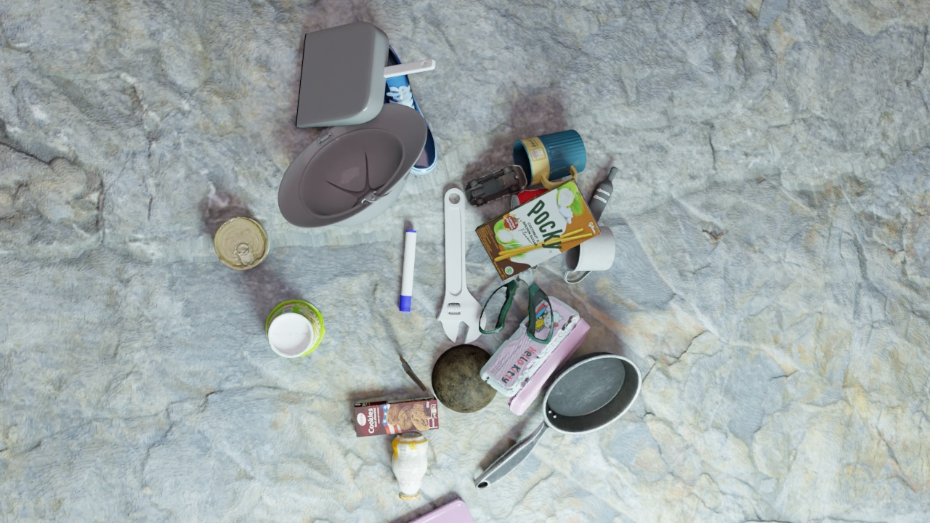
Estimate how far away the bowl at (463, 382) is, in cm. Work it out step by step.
Opposite edges: (463, 344), (463, 412)
True size parallel to the image plane ≈ 11.9 cm
Size in the image = 412 − 344 = 68 px
Focal length ≈ 670 px
Depth = focal length × true size / size in the image = 670 × 11.9 / 68 = 117.2 cm
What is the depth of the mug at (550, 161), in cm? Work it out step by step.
Opposite edges: (513, 162), (584, 144)
True size parallel to the image plane ≈ 12.8 cm
Size in the image = √((584 − 513)² + (162 − 144)²) = 73 px
Depth = focal length × true size / size in the image = 670 × 12.8 / 73 = 117.5 cm
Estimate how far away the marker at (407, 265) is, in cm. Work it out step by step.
Opposite edges: (411, 228), (404, 312)
True size parallel to the image plane ≈ 14.5 cm
Size in the image = √((411 − 404)² + (312 − 228)²) = 84 px
Depth = focal length × true size / size in the image = 670 × 14.5 / 84 = 115.7 cm
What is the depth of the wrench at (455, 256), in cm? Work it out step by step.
Opposite edges: (461, 189), (455, 342)
True size parallel to the image plane ≈ 27.1 cm
Size in the image = √((461 − 455)² + (342 − 189)²) = 153 px
Depth = focal length × true size / size in the image = 670 × 27.1 / 153 = 118.7 cm
